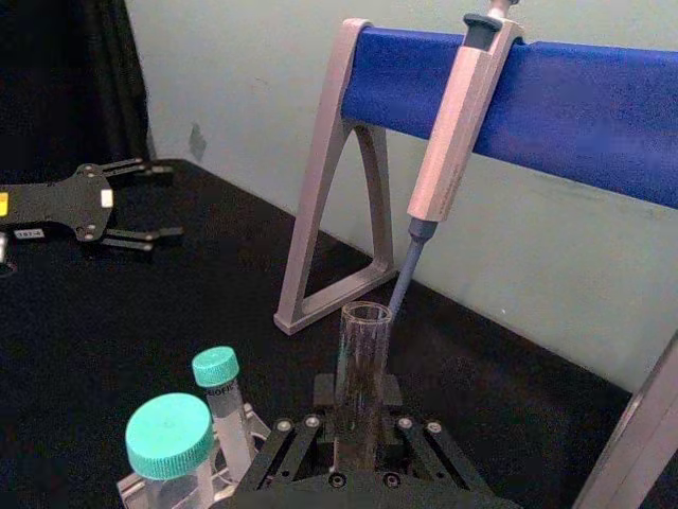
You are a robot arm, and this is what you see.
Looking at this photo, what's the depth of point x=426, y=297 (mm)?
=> 473 millimeters
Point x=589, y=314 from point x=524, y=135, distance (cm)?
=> 21.7 centimeters
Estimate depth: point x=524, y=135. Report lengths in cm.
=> 24.2 centimeters
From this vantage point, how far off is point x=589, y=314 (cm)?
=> 37.5 centimeters
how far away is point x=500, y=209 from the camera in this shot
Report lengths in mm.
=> 402 millimeters
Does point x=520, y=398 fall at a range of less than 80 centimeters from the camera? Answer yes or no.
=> yes
